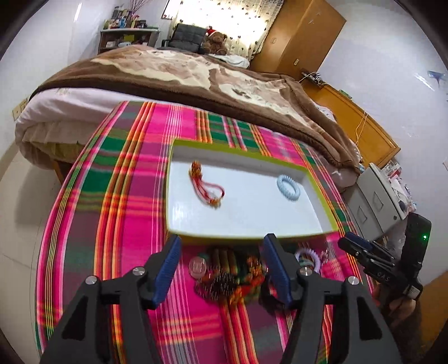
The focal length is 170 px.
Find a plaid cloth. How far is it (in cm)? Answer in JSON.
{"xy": [117, 196], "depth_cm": 18.1}
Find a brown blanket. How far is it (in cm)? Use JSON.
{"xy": [195, 73], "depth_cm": 81.8}
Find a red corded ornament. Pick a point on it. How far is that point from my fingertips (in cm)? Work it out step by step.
Where the fingertips would meet: pixel (220, 237), depth ≈ 13.1 cm
Red corded ornament: pixel (206, 185), depth ≈ 24.2 cm
Forward = object depth - fingertip depth = 24.2 - 13.1 = 11.1 cm
Right of the fingertips ≈ -2.1 cm
Down from the fingertips ≈ -4.5 cm
Straight-line distance = √(forward² + right² + down²) = √(11.1² + (-2.1)² + (-4.5)²) = 12.2 cm
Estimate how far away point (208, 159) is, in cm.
27.2
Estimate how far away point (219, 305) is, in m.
0.15
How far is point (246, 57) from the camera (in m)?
1.94
